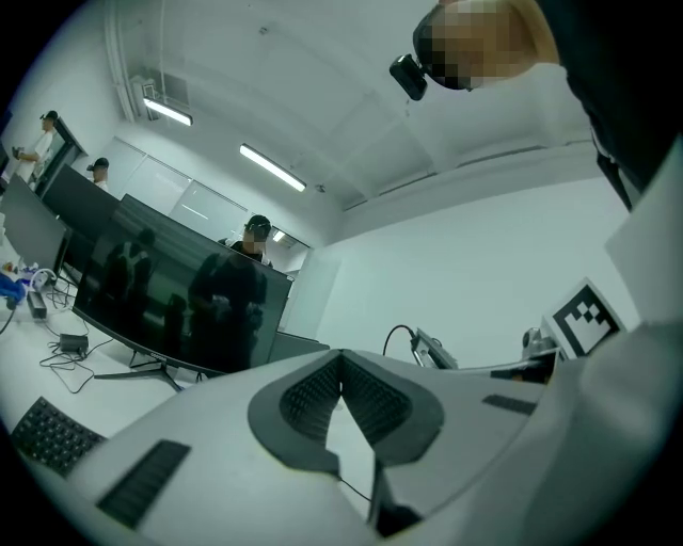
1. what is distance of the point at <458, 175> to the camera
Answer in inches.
approximately 67.8in
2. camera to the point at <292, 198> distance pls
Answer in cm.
approximately 299.9cm
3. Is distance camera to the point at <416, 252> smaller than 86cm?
no
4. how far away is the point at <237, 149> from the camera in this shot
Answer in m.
approximately 2.278m
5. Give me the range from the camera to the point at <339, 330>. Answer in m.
approximately 1.987m
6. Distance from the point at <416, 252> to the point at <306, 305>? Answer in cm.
approximately 205.0cm
